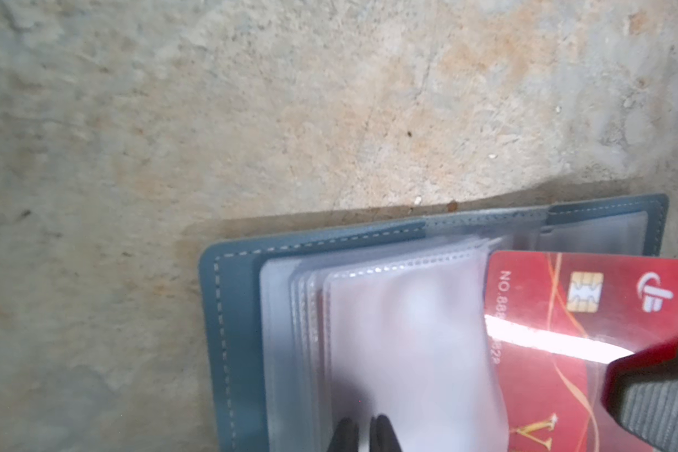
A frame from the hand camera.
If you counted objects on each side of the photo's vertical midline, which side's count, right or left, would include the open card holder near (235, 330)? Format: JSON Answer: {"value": "left"}
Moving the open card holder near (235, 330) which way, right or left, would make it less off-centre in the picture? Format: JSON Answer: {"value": "right"}
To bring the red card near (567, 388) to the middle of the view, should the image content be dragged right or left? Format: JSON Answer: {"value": "left"}
